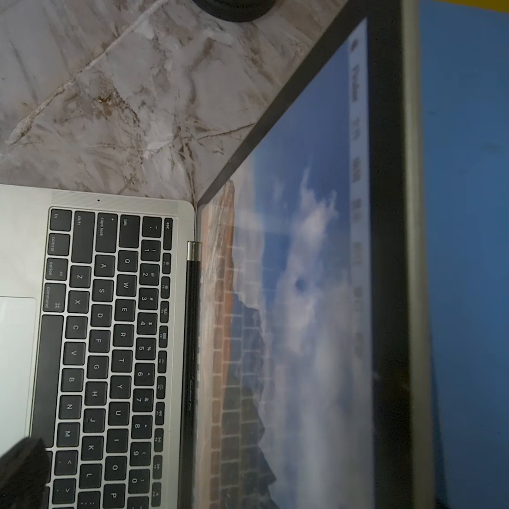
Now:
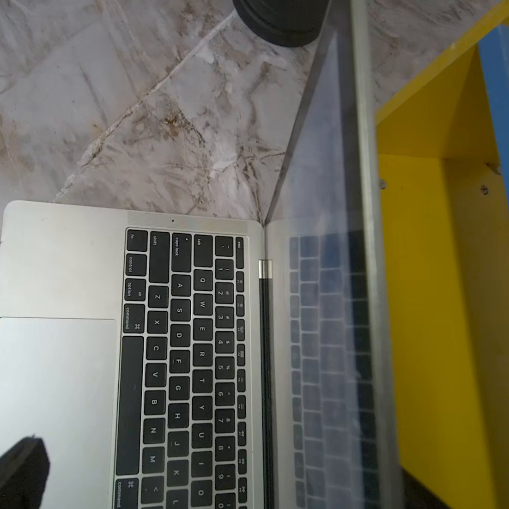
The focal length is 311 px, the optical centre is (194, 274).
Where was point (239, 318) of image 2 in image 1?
[164, 300]
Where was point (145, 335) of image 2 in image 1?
[65, 314]
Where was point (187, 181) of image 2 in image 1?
[119, 162]
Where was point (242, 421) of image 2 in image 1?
[161, 401]
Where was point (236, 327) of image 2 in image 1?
[160, 308]
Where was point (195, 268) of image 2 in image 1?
[120, 249]
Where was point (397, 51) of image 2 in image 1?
hidden
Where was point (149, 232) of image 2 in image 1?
[74, 212]
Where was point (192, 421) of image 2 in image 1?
[110, 399]
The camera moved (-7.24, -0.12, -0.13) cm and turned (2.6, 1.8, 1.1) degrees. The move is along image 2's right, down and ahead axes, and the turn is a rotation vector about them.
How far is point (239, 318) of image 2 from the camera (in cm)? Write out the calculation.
In image 1: (164, 300)
Lens distortion: small
Corrected for the turn = (164, 300) rotated by (-2.6, -1.8, -1.1) degrees = (155, 315)
Shift in x = 155 - 239 = -84 px
Pixels from centre = 155 - 194 = -39 px
Depth = (focal length * move right - pixels from centre * move ahead) / shift = (311 * (-7.24) - (-39) * (-0.13)) / (-84) = (-2251.64 - 5.07) / (-84) = -2256.71 / (-84) = 26.9 cm
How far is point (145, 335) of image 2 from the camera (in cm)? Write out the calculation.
In image 1: (65, 314)
Lens distortion: small
Corrected for the turn = (65, 314) rotated by (-2.6, -1.8, -1.1) degrees = (53, 332)
Shift in x = 53 - 145 = -92 px
Pixels from centre = 53 - 194 = -141 px
Depth = (focal length * move right - pixels from centre * move ahead) / shift = (311 * (-7.24) - (-141) * (-0.13)) / (-92) = (-2251.64 - 18.33) / (-92) = -2269.97 / (-92) = 24.7 cm
